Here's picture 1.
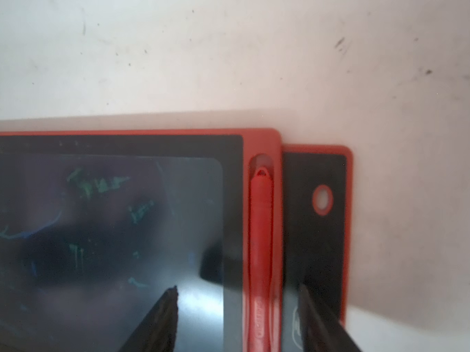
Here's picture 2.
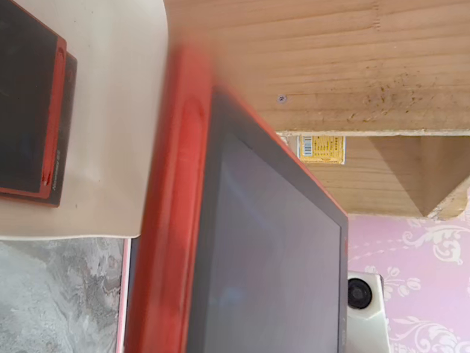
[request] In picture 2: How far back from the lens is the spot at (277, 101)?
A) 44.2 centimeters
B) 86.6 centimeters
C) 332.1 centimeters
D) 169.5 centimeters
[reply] A
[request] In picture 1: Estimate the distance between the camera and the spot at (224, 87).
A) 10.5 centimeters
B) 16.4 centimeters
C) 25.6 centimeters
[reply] A
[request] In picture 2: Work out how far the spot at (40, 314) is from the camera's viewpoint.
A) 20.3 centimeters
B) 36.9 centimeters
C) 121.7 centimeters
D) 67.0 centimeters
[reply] B
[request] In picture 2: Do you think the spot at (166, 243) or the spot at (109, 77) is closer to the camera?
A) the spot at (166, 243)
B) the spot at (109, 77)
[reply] A
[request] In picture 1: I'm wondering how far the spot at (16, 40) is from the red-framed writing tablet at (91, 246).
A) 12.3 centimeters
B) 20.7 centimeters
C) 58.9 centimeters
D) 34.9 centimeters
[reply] A
